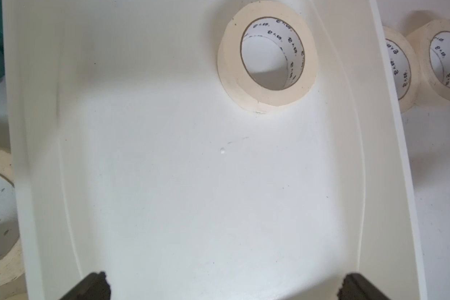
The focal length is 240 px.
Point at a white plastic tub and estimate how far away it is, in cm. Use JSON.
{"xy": [225, 208], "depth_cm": 28.2}
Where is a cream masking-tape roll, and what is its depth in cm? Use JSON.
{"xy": [442, 43], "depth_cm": 36.8}
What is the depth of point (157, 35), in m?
0.279
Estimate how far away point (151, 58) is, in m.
0.276
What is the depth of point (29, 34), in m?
0.182
